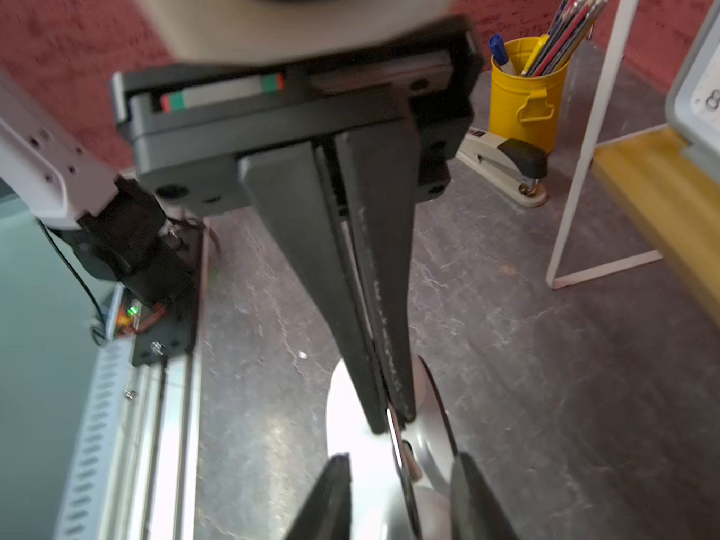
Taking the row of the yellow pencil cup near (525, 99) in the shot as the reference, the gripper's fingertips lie below it.
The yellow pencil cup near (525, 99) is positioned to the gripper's right.
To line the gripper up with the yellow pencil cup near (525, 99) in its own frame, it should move 0.15 meters to the right and 0.07 meters up.
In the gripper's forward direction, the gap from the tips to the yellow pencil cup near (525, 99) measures 0.41 meters.
